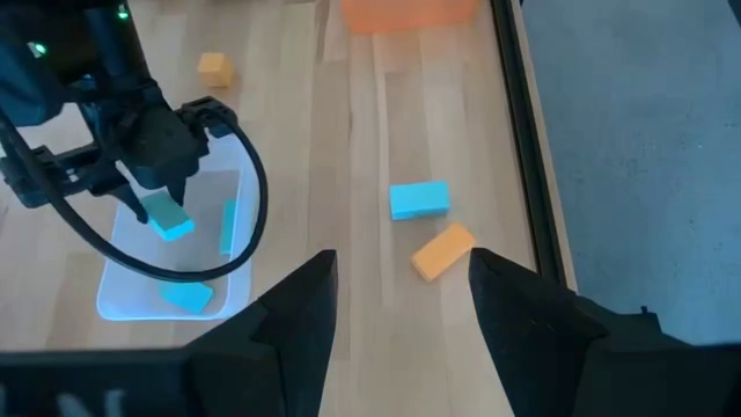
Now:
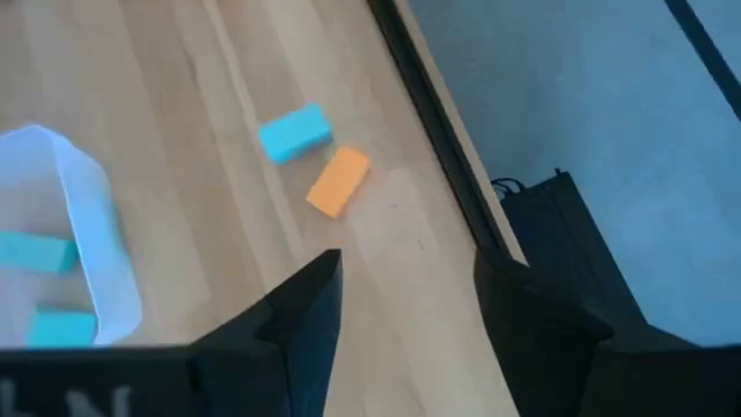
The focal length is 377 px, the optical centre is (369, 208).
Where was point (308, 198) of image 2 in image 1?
[414, 257]
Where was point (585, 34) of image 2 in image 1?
[709, 180]
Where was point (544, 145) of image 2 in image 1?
[635, 278]
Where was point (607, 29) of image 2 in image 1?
[736, 182]
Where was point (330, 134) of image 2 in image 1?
[447, 210]
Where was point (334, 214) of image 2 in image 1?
[430, 279]
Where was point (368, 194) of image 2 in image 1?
[464, 270]
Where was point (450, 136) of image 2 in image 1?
[554, 244]
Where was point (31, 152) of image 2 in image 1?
[221, 154]
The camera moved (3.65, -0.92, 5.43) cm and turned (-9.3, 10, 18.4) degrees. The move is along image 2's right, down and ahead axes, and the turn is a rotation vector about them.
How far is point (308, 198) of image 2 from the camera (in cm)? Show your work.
Same point in image 1: (414, 257)
Lens distortion: small
With the camera's turn undone = (414, 257) rotated by (9.3, -10, -18.4) degrees = (352, 190)
Shift in x = 352 - 308 = 44 px
Pixels from centre = 352 - 369 = -17 px
Depth = (focal length * move right - pixels from centre * move ahead) / shift = (377 * 3.65 - (-17) * 5.43) / 44 = (1376.05 - (-92.31)) / 44 = 1468.36 / 44 = 33.4 cm
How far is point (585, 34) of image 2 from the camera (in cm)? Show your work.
Same point in image 1: (709, 180)
Lens distortion: small
With the camera's turn undone = (709, 180) rotated by (9.3, -10, -18.4) degrees = (585, 37)
Shift in y = 37 - 34 = 3 px, too small to triangulate
Depth: about 126.6 cm
